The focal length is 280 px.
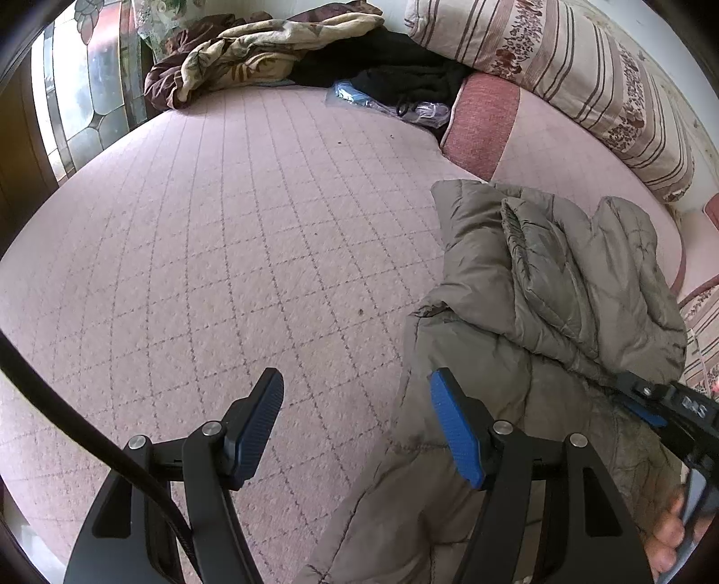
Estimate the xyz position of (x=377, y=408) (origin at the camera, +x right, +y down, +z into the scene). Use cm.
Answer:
(1.3, 7.0, 17.1)

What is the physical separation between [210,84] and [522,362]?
0.665 meters

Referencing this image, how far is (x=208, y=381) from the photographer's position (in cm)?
15.0

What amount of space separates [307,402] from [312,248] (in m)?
0.128

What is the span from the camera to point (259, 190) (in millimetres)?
257

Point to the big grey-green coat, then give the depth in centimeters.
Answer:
(553,315), 17.1 centimeters

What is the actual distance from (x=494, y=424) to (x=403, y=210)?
0.260 m

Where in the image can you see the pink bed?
(225,234)

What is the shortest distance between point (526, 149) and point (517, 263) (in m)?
0.358

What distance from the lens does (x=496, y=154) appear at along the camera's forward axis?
41.0 centimetres

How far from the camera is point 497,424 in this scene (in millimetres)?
73

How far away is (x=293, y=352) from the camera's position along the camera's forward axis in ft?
0.581

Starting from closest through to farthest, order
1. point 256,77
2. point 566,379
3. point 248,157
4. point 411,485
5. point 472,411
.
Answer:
point 472,411
point 411,485
point 566,379
point 248,157
point 256,77

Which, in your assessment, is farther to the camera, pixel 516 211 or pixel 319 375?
pixel 516 211

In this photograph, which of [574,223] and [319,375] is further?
[574,223]

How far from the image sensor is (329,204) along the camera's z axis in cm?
26.7

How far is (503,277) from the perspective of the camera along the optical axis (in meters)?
0.189

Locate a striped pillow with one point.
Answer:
(562,59)

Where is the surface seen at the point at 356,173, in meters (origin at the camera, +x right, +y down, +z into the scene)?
(-0.002, -0.154, 0.311)

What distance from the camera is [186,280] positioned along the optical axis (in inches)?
7.24
